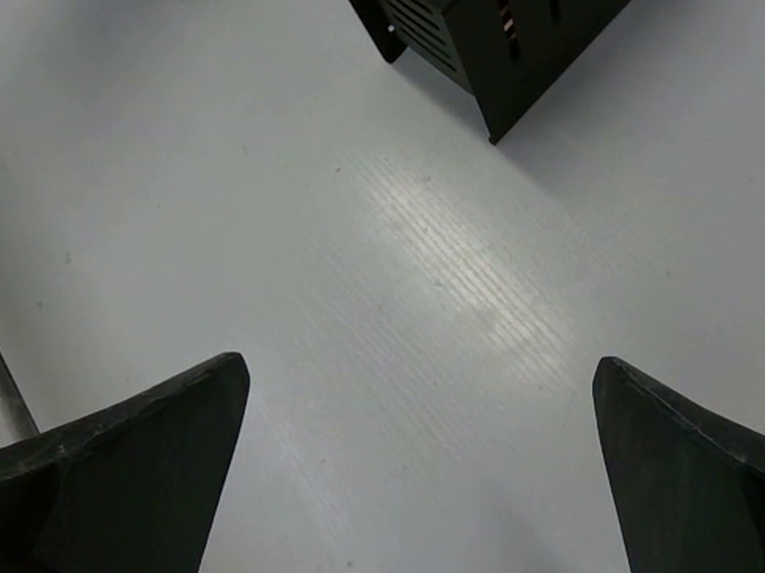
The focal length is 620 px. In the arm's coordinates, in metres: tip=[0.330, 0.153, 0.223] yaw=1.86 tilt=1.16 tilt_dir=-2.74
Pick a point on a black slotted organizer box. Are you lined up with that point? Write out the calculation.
Black slotted organizer box: at (498, 2)
Going straight down, the gripper lands at: (525, 424)
Gap right in the picture ≈ 0.007 m, ignoring height (the point only appears left of the landing spot because of the viewpoint)
Gap up in the picture ≈ 0.191 m
Picture right, in the arm's axes = (cos(yaw), sin(yaw)) = (cos(1.86), sin(1.86)) = (-0.285, 0.958)
Picture up, in the arm's axes = (-sin(yaw), cos(yaw)) = (-0.958, -0.285)
Move = gap right * picture right + gap up * picture up = 0.007 * (-0.285, 0.958) + 0.191 * (-0.958, -0.285) = (-0.185, -0.048) m
New position = tip + move = (0.330, 0.153) + (-0.185, -0.048) = (0.145, 0.105) m
Distance to move = sqrt((-0.185)^2 + (-0.048)^2) = 0.191 m
Lined up (within 0.02 m)? 0.191 >= 0.02, so no
